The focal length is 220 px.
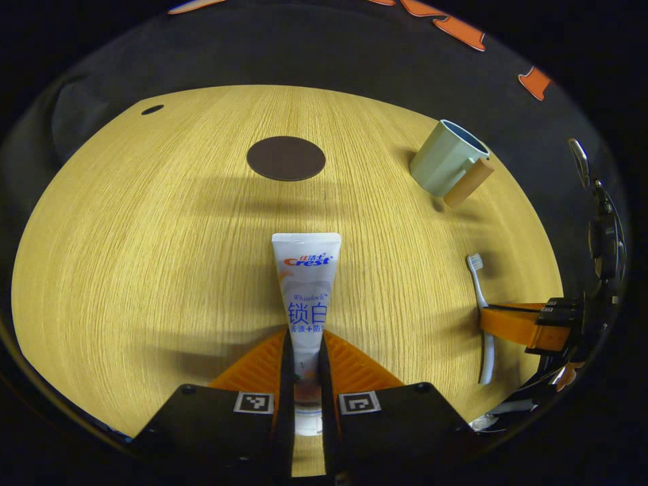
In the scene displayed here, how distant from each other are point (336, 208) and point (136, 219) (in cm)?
20.1

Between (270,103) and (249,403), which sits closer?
(249,403)

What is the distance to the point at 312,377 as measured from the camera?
97mm

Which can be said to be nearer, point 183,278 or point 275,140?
point 183,278

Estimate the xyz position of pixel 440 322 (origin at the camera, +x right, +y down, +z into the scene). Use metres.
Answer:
(0.112, 0.084, 0.169)

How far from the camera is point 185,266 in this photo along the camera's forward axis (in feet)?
0.471

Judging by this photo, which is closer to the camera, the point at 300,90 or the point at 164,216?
the point at 164,216

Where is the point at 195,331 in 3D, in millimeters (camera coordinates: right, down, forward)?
(-91, 73, 123)

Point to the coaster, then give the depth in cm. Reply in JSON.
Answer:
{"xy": [286, 158], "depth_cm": 22.9}

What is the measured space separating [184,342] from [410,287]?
19.2cm

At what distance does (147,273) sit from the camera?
0.430 ft

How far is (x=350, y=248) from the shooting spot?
0.608 feet

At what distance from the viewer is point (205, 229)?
0.163 meters

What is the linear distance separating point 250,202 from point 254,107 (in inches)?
9.97

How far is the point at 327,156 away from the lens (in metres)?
0.246

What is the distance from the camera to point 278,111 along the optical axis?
295 mm

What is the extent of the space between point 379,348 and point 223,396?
0.124m

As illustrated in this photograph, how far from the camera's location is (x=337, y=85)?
426mm

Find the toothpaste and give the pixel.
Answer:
[306,283]

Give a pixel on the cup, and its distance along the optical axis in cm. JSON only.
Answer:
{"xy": [446, 158], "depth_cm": 22.1}
